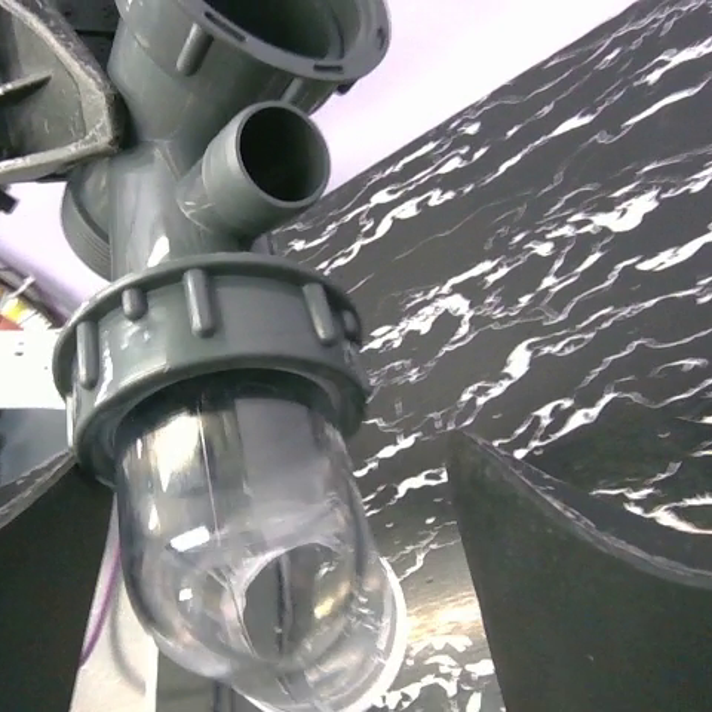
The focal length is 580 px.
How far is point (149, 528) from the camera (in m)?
0.106
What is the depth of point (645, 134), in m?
0.454
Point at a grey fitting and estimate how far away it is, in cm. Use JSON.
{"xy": [181, 319], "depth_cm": 10.3}
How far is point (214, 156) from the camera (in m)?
0.117
